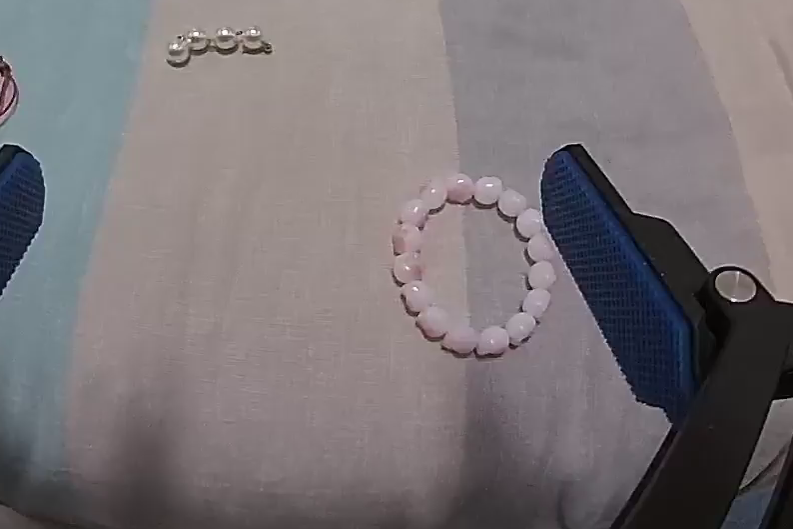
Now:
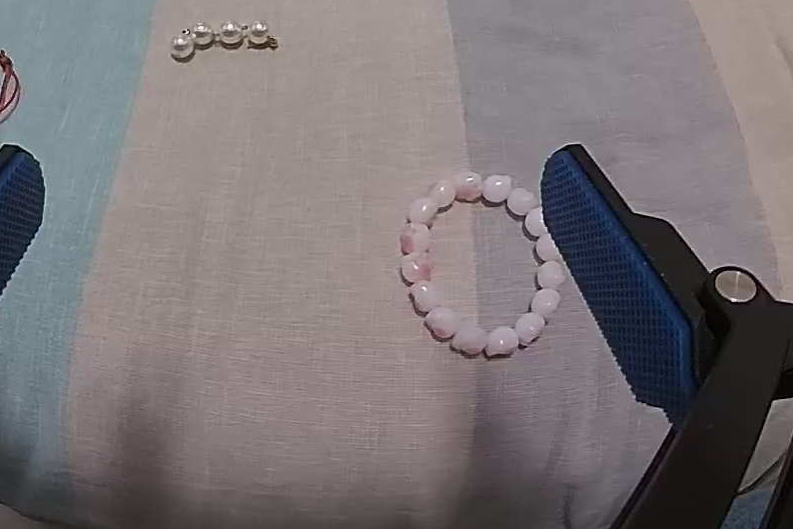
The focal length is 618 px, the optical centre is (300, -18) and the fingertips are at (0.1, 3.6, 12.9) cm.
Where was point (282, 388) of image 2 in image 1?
[275, 386]
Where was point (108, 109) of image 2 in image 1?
[105, 112]
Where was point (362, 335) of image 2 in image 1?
[353, 334]
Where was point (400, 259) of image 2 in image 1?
[392, 259]
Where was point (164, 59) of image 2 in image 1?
[160, 64]
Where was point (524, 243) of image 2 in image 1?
[515, 243]
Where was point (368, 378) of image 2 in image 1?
[359, 376]
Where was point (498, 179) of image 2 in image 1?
[489, 181]
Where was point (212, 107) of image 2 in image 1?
[207, 110]
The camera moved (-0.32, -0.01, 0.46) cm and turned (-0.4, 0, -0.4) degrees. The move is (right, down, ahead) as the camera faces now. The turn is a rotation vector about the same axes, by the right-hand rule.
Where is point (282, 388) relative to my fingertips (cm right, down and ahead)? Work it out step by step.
In image 1: (275, 386)
Lens distortion: large, but it mostly cancels out here
With the camera's turn undone = (275, 386) rotated by (0.4, 0, 0.4) degrees = (272, 380)
Parallax in x = 272 - 282 = -10 px
Pixels from centre = 272 - 300 = -28 px
Depth = (focal length * move right - pixels from centre * move ahead) / parallax = (618 * (-0.32) - (-28) * 0.46) / (-10) = (-197.76 - (-12.88)) / (-10) = -184.88 / (-10) = 18.5 cm
Right of the camera ~ -0.7 cm
Down from the camera ~ 14.4 cm
From the fingertips = (right, down, depth) - fingertips = (-0.7, 14.4, 18.5) - (0.1, 3.6, 12.9) = (-0.8, 10.8, 5.6) cm
Is that point where the fingertips would close? no
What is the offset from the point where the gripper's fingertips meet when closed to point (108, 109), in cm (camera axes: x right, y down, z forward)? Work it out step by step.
In image 1: (105, 112)
Lens distortion: small
With the camera's turn undone = (105, 112) rotated by (0.4, 0, 0.4) degrees = (104, 106)
Parallax in x = 104 - 108 = -4 px, too small to triangulate
Estimated depth ~ 26.6 cm
Right of the camera ~ -8.7 cm
Down from the camera ~ 5.7 cm
From the fingertips = (right, down, depth) - fingertips = (-8.7, 5.7, 26.6) - (0.1, 3.6, 12.9) = (-8.8, 2.1, 13.7) cm
Is that point where the fingertips would close? no
